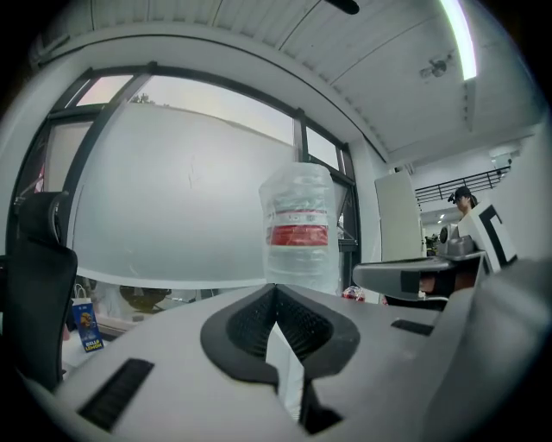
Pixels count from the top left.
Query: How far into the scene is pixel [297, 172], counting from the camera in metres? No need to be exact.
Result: about 0.4 m
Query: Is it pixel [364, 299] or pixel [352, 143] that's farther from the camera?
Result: pixel [352, 143]
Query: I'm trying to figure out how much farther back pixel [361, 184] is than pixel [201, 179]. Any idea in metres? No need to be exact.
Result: about 0.7 m
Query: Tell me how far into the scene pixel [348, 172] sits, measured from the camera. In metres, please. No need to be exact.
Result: about 1.6 m
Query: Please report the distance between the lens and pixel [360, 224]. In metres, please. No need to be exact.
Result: about 1.4 m
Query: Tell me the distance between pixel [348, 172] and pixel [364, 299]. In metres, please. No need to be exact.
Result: about 1.6 m
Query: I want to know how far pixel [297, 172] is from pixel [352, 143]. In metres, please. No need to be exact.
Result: about 1.9 m
